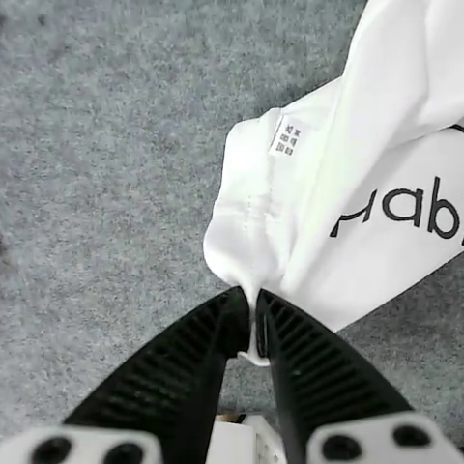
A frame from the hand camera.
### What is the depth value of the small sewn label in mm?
166mm

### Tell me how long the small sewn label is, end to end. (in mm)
14mm

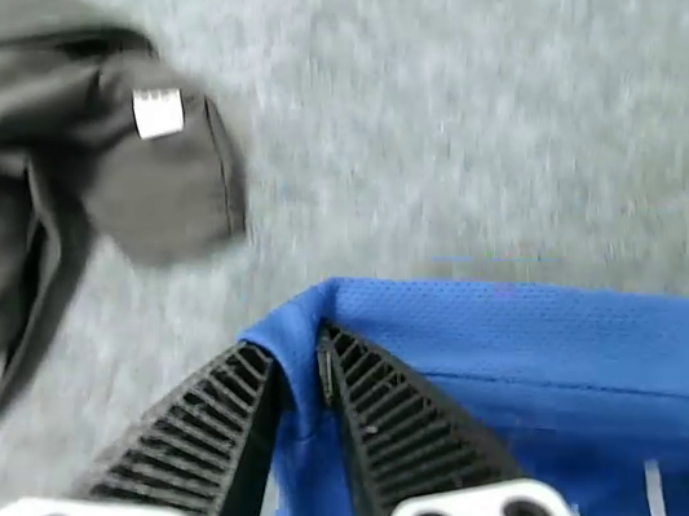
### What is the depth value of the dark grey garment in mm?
204mm

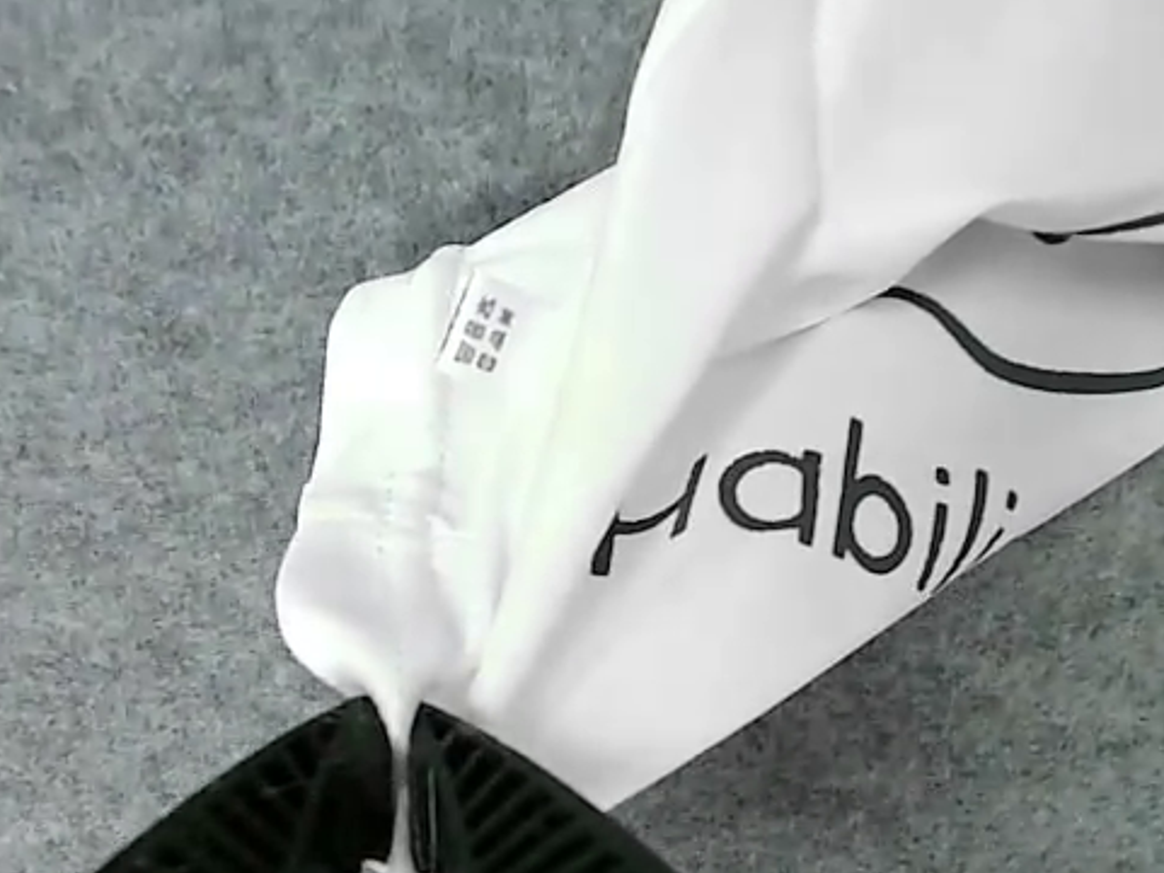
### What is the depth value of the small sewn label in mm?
168mm

